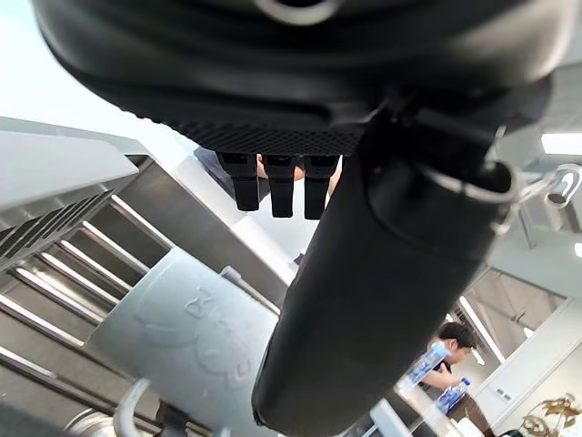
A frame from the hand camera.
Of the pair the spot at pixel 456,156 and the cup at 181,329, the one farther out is the cup at 181,329.
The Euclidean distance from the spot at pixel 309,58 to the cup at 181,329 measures 155 millimetres.
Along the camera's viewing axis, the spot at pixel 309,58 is 40 millimetres out.
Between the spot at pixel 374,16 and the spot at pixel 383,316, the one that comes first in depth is the spot at pixel 374,16.
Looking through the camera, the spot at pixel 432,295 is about 52 millimetres away.
